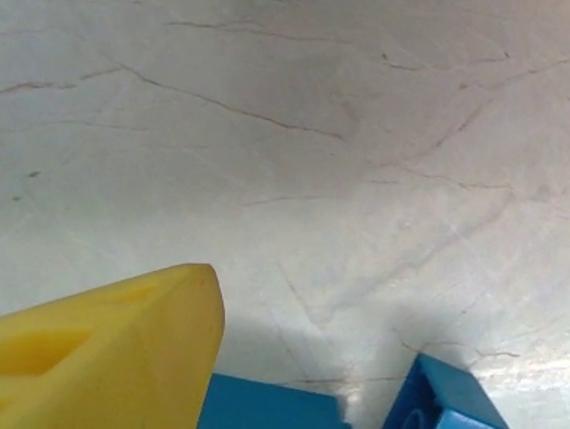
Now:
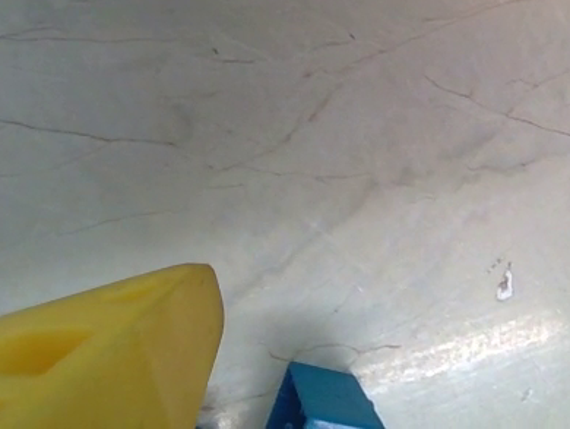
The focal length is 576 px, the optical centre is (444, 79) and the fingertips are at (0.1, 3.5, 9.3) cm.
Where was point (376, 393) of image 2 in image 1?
[492, 396]
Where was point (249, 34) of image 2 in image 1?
[415, 44]
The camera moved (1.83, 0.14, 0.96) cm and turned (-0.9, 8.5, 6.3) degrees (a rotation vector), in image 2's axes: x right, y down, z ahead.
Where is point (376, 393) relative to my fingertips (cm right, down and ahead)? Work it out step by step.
Match in image 1: (492, 396)
Lens distortion: small
Without the rotation = (492, 396) rotated by (0.9, -8.5, -6.3) degrees = (440, 380)
Disparity in x = 440 - 376 = 64 px
Pixels from centre = 440 - 444 = -4 px
Depth = (focal length * move right - pixels from centre * move ahead) / disparity = (576 * 1.83 - (-4) * 0.96) / 64 = (1054.08 - (-3.84)) / 64 = 1057.92 / 64 = 16.5 cm
Right of the camera = (x - centre x) * depth / focal length = (376 - 444) * 16.5 / 576 = -1.9 cm
Down from the camera = (y - centre y) * depth / focal length = (393 - 79) * 16.5 / 576 = 9.0 cm
Offset = (right, down, depth) - fingertips = (-1.9, 9.0, 16.5) - (0.1, 3.5, 9.3) = (-2.0, 5.5, 7.2) cm
Between the fingers? no
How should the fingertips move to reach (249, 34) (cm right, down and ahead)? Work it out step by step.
Match in image 1: (415, 44)
Lens distortion: small
Without the rotation = (415, 44) rotated by (0.9, -8.5, -6.3) degrees = (324, 42)
Disparity in x = 324 - 249 = 75 px
Pixels from centre = 324 - 444 = -120 px
Depth = (focal length * move right - pixels from centre * move ahead) / disparity = (576 * 1.83 - (-120) * 0.96) / 75 = (1054.08 - (-115.2)) / 75 = 1169.28 / 75 = 15.6 cm
Right of the camera = (x - centre x) * depth / focal length = (249 - 444) * 15.6 / 576 = -5.3 cm
Down from the camera = (y - centre y) * depth / focal length = (34 - 79) * 15.6 / 576 = -1.2 cm
Offset = (right, down, depth) - fingertips = (-5.3, -1.2, 15.6) - (0.1, 3.5, 9.3) = (-5.4, -4.7, 6.3) cm
Between the fingers? no
